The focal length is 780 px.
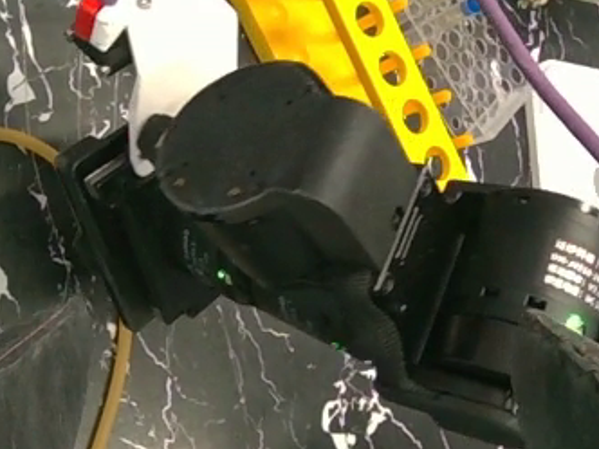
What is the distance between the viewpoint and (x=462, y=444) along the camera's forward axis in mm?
582

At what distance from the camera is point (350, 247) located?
9.38 inches

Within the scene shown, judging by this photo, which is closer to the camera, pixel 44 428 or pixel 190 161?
pixel 44 428

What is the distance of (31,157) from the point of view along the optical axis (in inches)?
16.94

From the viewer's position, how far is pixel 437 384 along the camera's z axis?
0.836ft

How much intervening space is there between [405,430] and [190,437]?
0.167 m

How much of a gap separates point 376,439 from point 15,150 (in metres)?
0.302

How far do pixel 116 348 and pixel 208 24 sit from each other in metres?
0.212

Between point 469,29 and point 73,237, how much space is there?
0.354 meters

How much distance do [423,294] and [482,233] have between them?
29mm

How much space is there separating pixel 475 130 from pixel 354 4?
179mm

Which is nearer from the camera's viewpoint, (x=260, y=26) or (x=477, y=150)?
(x=260, y=26)

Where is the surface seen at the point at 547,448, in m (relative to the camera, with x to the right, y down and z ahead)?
(0.039, 0.036, 0.123)

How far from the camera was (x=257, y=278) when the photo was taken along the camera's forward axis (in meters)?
0.265

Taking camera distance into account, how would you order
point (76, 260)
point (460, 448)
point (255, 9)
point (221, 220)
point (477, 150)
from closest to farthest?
point (221, 220) < point (76, 260) < point (255, 9) < point (460, 448) < point (477, 150)

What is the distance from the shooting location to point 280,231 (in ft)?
0.779

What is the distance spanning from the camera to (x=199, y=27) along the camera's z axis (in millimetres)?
304

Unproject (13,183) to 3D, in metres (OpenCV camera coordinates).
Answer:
(-0.155, -0.022, 0.423)

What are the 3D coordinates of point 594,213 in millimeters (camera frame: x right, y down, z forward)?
(98, -4, 259)

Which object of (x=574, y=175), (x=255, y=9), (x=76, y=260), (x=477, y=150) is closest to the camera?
(x=76, y=260)

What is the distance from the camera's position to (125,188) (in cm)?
32.0

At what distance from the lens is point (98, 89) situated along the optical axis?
45.6cm

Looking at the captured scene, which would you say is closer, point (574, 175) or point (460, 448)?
point (460, 448)
